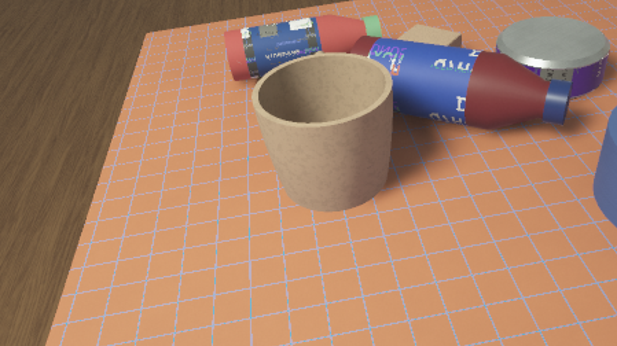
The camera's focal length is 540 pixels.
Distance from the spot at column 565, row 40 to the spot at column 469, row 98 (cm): 11
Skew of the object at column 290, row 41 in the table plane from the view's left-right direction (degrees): 6
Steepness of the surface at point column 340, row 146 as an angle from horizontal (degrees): 87
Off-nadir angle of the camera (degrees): 51
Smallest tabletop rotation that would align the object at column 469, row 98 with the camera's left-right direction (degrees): 30
